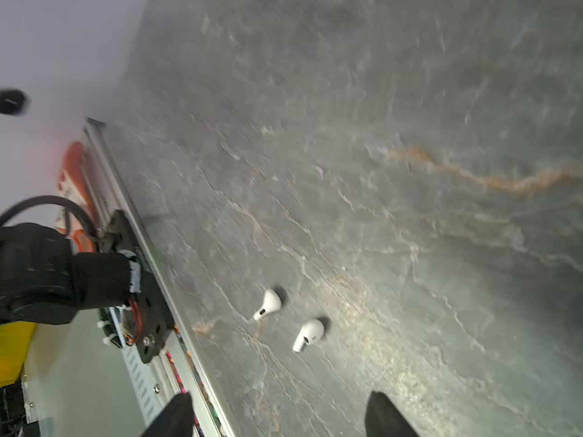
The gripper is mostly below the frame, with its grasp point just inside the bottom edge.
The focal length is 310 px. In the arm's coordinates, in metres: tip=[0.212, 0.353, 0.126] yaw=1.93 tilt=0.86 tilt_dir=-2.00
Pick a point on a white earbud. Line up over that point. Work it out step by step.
White earbud: pixel (311, 331)
Spot straight below the gripper: (400, 346)
Error right in the image ≈ -0.056 m
Error up in the image ≈ 0.003 m
Image right, in the arm's axes = (cos(yaw), sin(yaw)) = (cos(1.93), sin(1.93)) = (-0.352, 0.936)
Image up, in the arm's axes = (-sin(yaw), cos(yaw)) = (-0.936, -0.352)
Move = error right × image right + error up × image up = -0.056 × (-0.352, 0.936) + 0.003 × (-0.936, -0.352) = (0.017, -0.053) m
Target = tip + move = (0.212, 0.353) + (0.017, -0.053) = (0.229, 0.300) m
Distance to move = √(0.017² + (-0.053)²) = 0.056 m
Already lined up (within 0.02 m)? 0.056 ≥ 0.02, so no
